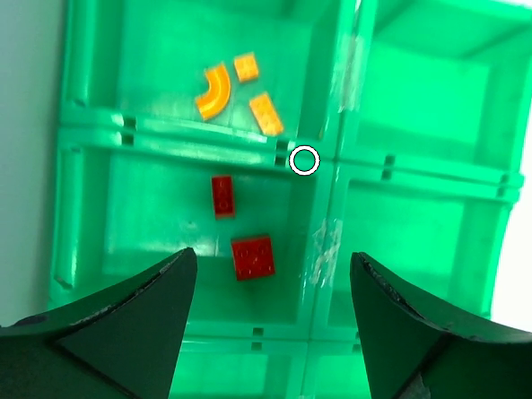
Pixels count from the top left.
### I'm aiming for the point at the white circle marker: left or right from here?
Right

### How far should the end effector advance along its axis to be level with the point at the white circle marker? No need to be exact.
3 inches

